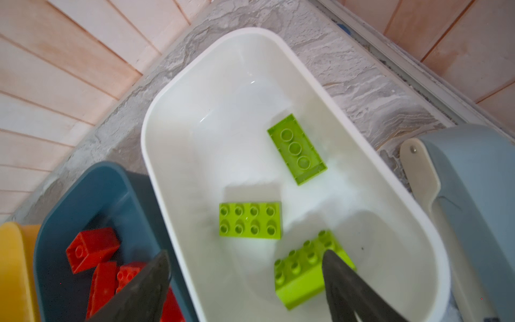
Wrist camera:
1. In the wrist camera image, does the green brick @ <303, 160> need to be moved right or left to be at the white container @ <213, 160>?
Left.
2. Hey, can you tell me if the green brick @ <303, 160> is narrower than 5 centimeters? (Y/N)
Y.
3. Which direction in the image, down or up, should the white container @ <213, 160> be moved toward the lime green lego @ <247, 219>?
Down.
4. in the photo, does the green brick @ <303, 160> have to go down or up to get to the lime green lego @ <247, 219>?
Down.
